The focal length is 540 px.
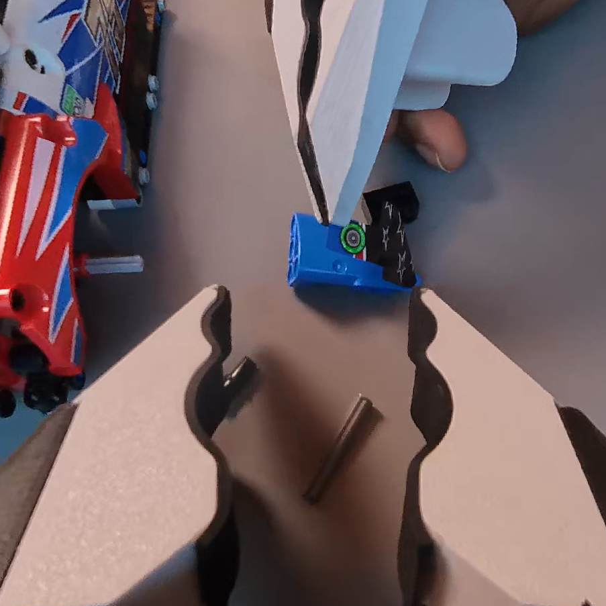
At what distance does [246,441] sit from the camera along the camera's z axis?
152 mm

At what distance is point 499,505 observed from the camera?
7.2cm

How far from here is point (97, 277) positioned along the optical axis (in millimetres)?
177

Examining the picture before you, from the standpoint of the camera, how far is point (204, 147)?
197 millimetres

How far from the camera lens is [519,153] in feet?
0.613

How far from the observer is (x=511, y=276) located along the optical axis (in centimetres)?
16.8

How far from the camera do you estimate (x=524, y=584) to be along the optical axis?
0.203ft

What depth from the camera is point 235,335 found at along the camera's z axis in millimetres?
166
